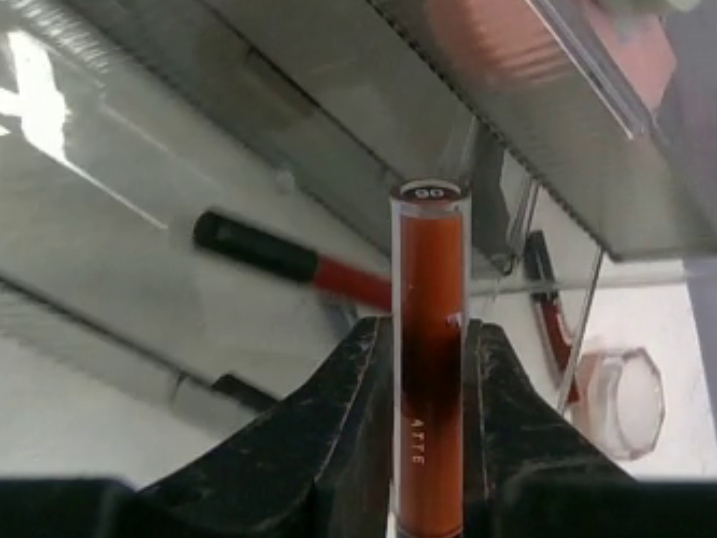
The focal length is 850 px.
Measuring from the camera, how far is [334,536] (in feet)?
0.272

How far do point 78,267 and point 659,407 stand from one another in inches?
14.38

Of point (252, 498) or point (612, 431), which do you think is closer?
point (252, 498)

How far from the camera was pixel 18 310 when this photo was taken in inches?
10.87

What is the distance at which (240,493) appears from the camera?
7.6 cm

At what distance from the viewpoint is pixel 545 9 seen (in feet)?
0.695

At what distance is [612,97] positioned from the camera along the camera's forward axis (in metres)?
0.233

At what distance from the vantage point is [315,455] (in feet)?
0.289

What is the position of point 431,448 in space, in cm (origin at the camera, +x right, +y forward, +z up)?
(1.3, 15.0, -3.2)

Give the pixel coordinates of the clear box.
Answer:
[222, 1]

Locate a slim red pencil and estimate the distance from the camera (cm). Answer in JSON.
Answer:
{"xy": [427, 250], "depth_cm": 13.6}

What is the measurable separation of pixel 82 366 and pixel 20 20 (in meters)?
0.113

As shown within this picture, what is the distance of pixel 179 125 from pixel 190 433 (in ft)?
0.369

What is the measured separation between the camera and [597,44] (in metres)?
0.225

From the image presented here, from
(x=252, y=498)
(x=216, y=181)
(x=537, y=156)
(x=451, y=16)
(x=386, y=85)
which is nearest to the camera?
(x=252, y=498)

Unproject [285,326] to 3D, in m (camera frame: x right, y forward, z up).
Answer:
(-0.029, 0.349, -0.023)

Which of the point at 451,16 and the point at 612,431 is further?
the point at 612,431

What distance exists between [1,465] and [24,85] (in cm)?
11.9

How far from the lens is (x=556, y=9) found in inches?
8.34
